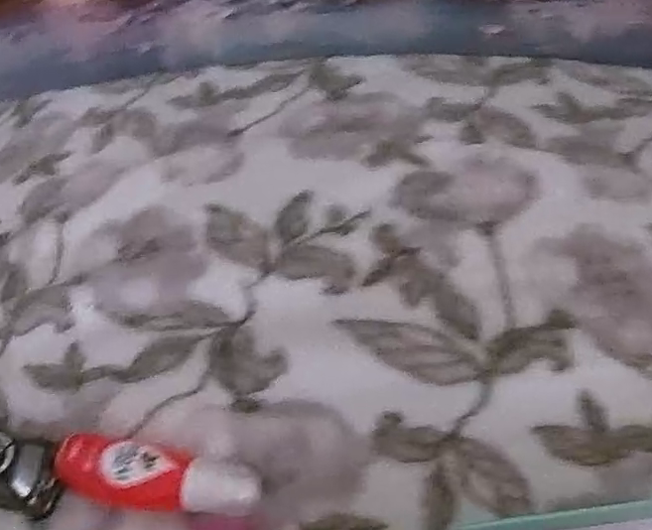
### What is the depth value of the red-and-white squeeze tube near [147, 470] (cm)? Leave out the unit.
19.6

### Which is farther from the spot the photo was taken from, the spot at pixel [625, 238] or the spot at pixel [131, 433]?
spot at pixel [625, 238]

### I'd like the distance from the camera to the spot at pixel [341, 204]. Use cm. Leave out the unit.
28.8

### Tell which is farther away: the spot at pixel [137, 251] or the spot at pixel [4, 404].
spot at pixel [137, 251]

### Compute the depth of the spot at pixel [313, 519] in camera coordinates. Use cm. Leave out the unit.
19.9

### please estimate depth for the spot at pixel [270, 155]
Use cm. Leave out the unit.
31.5

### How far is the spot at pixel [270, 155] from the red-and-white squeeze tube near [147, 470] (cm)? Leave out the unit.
17.8

